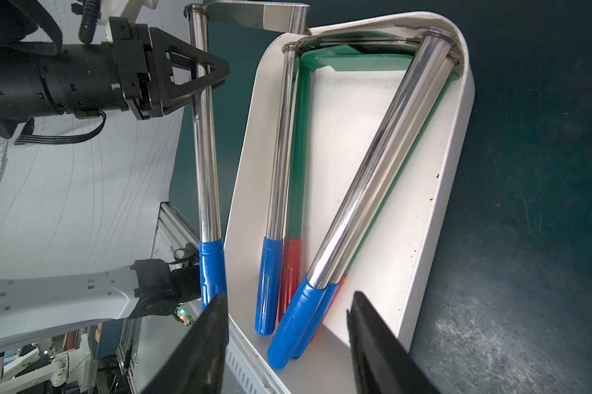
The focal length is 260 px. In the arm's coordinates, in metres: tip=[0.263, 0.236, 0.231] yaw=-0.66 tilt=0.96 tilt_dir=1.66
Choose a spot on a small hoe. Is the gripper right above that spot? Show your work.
Small hoe: at (204, 145)
Where the gripper would land: (439, 253)
Error right in the picture ≈ -0.163 m
Error up in the picture ≈ 0.099 m
Picture right, in the arm's axes = (cos(yaw), sin(yaw)) = (cos(-0.66), sin(-0.66)) = (0.790, -0.613)
Picture up, in the arm's axes = (-sin(yaw), cos(yaw)) = (0.613, 0.790)
Move = error right · picture right + error up · picture up = -0.163 · (0.790, -0.613) + 0.099 · (0.613, 0.790) = (-0.068, 0.178) m
Target = tip + move = (0.263, 0.236) + (-0.068, 0.178) = (0.195, 0.414) m
Length of the move = √((-0.068)² + 0.178²) = 0.191 m
Lined up (within 0.02 m)? 0.191 ≥ 0.02, so no
